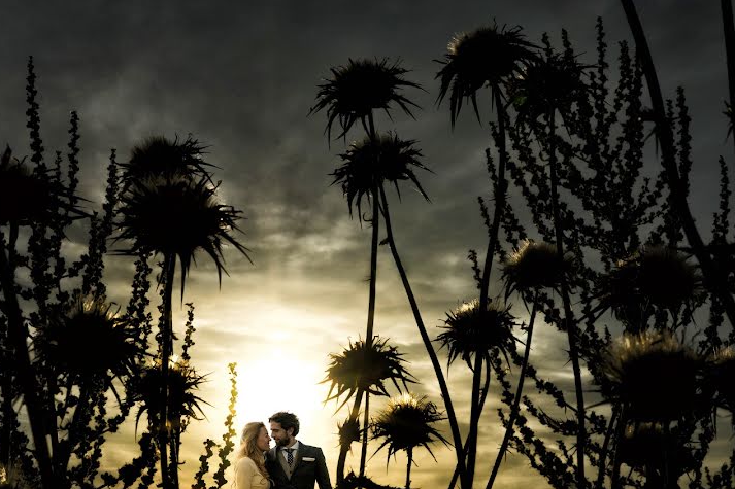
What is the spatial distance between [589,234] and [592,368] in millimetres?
2814

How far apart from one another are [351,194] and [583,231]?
3.75 metres

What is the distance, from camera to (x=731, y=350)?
6.61 metres

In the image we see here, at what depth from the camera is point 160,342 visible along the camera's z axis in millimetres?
6134

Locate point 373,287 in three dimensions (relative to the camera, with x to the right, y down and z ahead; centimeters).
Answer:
(9, 56, 830)

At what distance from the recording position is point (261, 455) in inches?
353

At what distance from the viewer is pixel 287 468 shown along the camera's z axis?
765 centimetres

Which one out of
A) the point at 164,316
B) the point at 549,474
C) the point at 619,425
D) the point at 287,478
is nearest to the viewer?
the point at 619,425

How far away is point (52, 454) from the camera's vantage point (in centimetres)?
542

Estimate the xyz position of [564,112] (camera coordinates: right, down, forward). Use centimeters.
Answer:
(310, -208, 990)

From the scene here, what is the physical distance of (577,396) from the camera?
21.5 feet

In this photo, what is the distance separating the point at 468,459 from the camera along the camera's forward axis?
6551mm

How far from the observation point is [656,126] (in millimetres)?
3551

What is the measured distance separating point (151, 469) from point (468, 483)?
354 centimetres

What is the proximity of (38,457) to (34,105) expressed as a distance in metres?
6.57

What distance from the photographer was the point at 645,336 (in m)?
4.44

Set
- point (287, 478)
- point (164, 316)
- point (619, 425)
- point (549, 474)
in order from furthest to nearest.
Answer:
point (549, 474), point (287, 478), point (164, 316), point (619, 425)

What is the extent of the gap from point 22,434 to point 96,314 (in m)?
2.38

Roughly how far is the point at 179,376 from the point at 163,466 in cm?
179

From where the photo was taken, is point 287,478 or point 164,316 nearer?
point 164,316

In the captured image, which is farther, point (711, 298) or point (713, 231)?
point (713, 231)

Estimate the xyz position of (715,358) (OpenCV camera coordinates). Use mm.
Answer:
(2874, 944, 5134)
